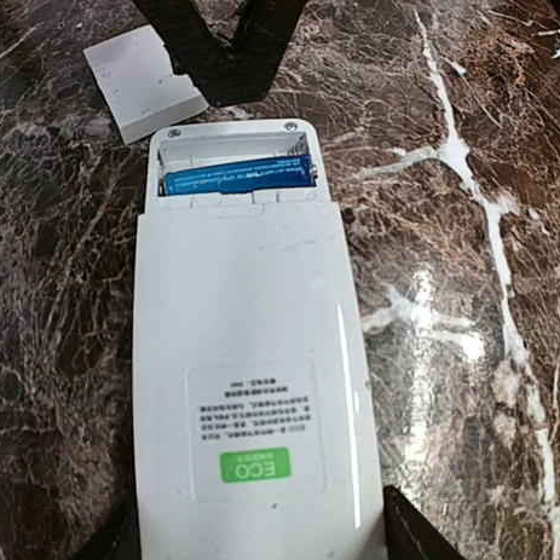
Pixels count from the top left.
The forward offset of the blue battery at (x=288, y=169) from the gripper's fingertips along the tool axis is 6 centimeters.
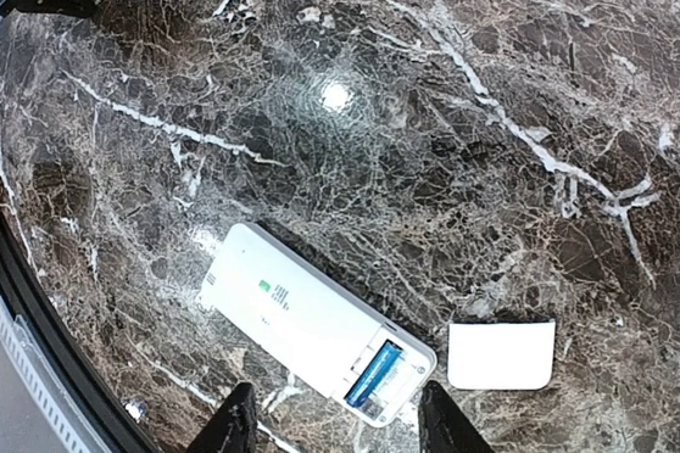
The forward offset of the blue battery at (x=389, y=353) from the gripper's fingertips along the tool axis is 8 centimeters.
